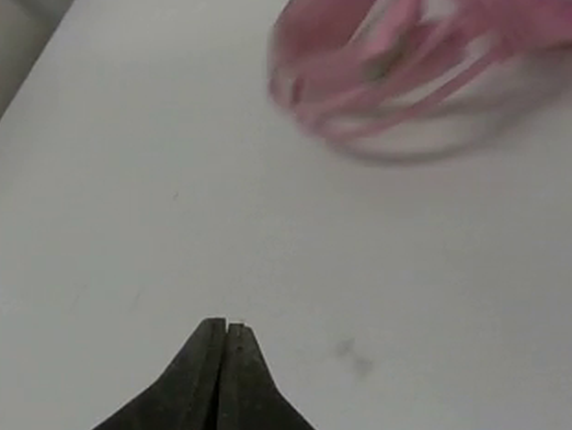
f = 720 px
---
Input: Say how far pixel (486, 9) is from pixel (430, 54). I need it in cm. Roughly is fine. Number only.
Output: 3
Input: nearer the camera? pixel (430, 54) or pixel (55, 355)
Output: pixel (430, 54)
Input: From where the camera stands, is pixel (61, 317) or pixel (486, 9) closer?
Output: pixel (486, 9)
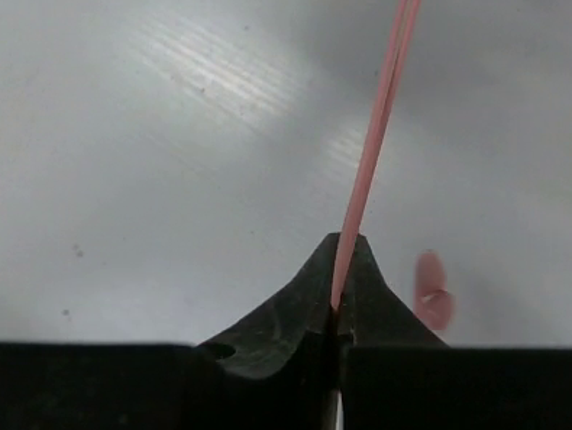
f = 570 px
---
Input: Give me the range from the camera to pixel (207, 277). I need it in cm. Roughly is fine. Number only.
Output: 37
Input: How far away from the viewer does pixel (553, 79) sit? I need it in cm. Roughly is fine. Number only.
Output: 33
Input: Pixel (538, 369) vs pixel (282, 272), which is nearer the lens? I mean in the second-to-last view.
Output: pixel (538, 369)
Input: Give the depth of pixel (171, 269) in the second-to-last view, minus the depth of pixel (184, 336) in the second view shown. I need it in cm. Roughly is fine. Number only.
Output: 7
